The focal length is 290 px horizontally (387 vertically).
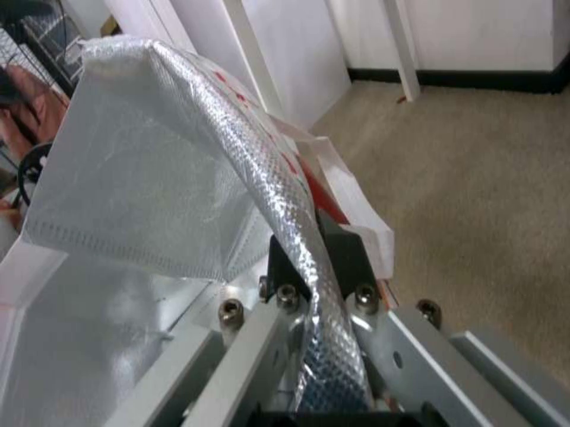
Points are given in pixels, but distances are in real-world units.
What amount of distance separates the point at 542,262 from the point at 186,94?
0.687 meters

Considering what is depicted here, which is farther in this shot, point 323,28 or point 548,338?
point 323,28

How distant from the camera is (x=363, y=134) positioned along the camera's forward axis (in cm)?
117.0

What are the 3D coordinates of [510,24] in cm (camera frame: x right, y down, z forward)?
(61.3, -39.1, 77.0)

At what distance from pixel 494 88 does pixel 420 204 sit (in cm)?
40.9

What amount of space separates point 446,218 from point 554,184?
218 millimetres

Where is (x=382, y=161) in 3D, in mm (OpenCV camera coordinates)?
(340, -143, 1001)

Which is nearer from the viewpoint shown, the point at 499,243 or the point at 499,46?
the point at 499,243

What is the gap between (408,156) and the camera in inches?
37.13

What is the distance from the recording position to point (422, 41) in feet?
3.406

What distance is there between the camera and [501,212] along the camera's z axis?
0.656 metres

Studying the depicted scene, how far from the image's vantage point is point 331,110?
1464 millimetres

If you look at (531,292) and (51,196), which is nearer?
(51,196)

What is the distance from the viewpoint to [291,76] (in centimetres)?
136.4

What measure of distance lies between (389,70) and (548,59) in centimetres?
60.4

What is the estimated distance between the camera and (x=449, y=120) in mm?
931

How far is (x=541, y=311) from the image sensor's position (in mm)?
504

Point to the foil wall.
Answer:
[179,178]
